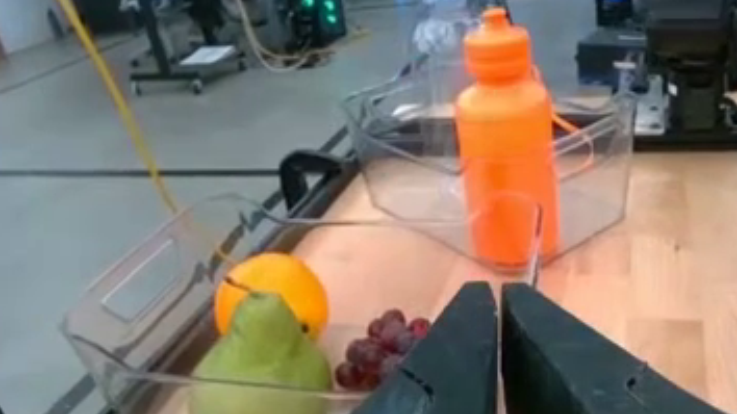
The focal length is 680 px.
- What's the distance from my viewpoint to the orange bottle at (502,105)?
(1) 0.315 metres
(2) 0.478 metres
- 2
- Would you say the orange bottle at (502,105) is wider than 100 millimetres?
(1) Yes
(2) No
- 2
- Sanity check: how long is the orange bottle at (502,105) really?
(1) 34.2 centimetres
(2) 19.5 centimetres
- 2
